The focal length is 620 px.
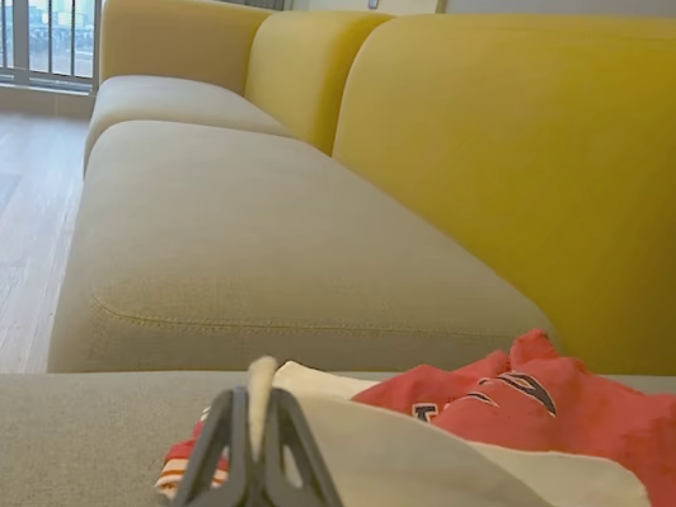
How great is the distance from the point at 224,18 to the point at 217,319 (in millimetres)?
2353

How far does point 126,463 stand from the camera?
11.82 inches

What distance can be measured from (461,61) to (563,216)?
1.402 feet

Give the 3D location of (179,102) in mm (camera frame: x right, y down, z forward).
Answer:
(-463, -440, 1868)

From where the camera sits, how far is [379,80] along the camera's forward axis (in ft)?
4.78

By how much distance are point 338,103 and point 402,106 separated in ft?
1.47

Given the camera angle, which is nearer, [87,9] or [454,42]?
[454,42]

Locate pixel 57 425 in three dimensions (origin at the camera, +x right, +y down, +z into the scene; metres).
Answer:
(-0.156, 0.095, 0.323)

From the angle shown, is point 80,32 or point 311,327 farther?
point 80,32

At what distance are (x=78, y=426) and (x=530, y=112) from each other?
79.7cm

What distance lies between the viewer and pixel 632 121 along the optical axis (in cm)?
77.3

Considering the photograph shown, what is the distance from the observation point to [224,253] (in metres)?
0.69

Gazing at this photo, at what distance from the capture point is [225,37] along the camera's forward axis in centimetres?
270.0

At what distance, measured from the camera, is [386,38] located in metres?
1.50

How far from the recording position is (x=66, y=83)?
3.57 metres

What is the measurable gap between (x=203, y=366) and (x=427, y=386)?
27.4 centimetres

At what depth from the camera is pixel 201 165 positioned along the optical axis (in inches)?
43.31

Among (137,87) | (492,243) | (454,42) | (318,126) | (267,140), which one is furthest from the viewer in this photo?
(137,87)

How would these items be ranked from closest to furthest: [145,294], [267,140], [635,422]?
[635,422]
[145,294]
[267,140]

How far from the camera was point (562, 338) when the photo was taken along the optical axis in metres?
0.80

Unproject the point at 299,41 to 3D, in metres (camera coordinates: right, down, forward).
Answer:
(-0.124, -0.644, 2.034)

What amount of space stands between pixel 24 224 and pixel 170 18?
128.7cm

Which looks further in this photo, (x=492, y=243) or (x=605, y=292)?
(x=492, y=243)
